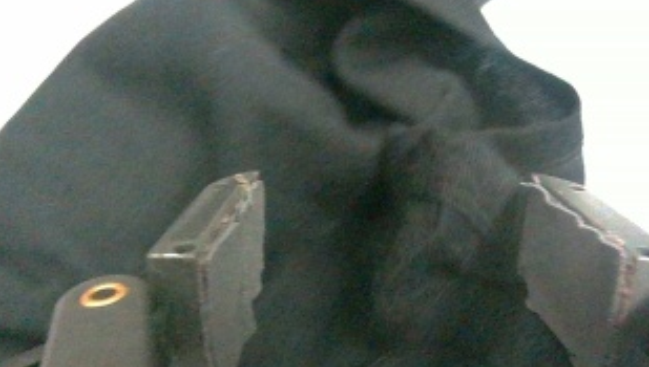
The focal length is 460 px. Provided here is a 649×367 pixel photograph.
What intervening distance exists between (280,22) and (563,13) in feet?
0.503

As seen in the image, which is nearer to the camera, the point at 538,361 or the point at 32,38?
the point at 538,361

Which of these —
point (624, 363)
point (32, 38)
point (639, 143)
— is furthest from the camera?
point (32, 38)

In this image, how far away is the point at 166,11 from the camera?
11.8 cm

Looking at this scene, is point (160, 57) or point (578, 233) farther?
point (160, 57)

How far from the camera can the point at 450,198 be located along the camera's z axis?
10.1 centimetres

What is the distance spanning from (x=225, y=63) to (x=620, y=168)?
14.3 centimetres

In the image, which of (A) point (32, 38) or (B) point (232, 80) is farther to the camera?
(A) point (32, 38)

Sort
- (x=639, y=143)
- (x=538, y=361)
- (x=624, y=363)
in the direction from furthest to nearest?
(x=639, y=143) > (x=538, y=361) > (x=624, y=363)

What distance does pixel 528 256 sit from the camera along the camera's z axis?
3.70 inches

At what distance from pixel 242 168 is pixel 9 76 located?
145mm

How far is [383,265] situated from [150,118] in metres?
0.066

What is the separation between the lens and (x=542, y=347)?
10.2 cm

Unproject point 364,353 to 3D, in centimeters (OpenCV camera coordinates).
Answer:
(0.9, 3.9, 10.3)

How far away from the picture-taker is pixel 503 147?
110mm

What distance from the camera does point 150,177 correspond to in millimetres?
105

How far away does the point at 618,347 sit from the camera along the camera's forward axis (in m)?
0.067

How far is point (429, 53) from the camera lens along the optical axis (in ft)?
0.424

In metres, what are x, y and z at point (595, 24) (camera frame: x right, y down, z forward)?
(0.125, -0.074, 0.204)

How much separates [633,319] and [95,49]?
131mm

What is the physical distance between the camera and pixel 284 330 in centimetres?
10.1

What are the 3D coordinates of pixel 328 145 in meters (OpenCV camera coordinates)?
(0.001, -0.009, 0.105)

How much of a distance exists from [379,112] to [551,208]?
0.051 meters
